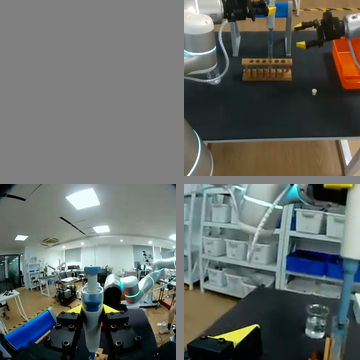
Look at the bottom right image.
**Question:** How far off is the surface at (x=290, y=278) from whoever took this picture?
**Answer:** 2.29 m

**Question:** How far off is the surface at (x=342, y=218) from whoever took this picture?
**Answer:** 1.61 m

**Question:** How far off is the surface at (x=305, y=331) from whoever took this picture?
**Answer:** 0.52 m

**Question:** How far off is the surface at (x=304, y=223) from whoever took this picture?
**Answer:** 1.81 m

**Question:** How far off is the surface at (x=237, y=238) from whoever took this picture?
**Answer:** 2.73 m

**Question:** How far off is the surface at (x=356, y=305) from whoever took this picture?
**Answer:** 0.60 m

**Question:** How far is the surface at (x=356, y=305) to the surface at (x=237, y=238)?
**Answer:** 2.36 m

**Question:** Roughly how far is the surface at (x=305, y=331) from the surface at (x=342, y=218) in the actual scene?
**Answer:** 1.41 m

